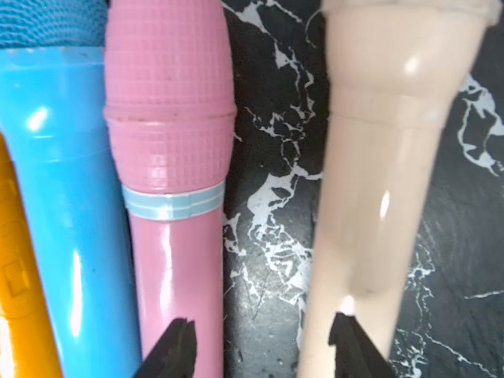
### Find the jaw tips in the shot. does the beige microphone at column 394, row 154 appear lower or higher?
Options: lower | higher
higher

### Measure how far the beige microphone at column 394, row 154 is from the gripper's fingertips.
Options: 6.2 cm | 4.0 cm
6.2 cm

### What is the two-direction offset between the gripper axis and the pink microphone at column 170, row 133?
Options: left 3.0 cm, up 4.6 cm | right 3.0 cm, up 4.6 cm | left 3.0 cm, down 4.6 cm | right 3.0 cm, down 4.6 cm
left 3.0 cm, up 4.6 cm

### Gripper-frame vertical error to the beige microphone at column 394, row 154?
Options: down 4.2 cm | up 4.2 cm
up 4.2 cm

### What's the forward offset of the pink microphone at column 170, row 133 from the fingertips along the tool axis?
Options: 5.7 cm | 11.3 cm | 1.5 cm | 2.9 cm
2.9 cm

